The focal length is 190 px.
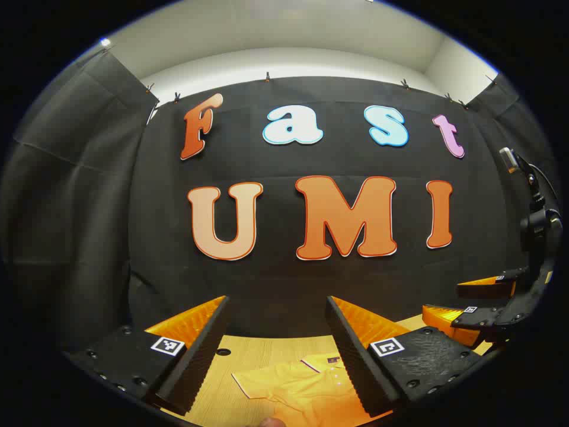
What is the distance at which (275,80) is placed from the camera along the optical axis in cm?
75.6

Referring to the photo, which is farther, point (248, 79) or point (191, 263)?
point (248, 79)

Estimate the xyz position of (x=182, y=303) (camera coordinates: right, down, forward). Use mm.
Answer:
(-459, 461, 678)

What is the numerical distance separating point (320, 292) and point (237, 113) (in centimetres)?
94.8

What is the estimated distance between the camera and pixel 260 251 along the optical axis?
2.283 feet

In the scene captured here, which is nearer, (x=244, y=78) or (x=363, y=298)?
(x=363, y=298)

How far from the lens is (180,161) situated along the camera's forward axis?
74.5cm

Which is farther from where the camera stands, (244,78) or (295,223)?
(244,78)

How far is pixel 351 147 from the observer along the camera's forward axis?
71.8 centimetres

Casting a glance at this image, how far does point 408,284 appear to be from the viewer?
0.697 m

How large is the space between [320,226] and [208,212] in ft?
1.456

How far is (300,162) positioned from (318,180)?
0.354 feet

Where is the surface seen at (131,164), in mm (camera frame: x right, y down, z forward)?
(-837, -313, 763)

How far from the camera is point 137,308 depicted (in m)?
0.631

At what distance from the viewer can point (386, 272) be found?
2.285 feet

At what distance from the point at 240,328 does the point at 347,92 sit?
1364 millimetres

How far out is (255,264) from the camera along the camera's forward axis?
2.272 feet

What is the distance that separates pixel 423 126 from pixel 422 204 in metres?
0.530

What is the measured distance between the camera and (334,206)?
69.9 cm

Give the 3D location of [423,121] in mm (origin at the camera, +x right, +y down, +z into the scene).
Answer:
(807, -601, 748)

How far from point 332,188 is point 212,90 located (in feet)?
2.927
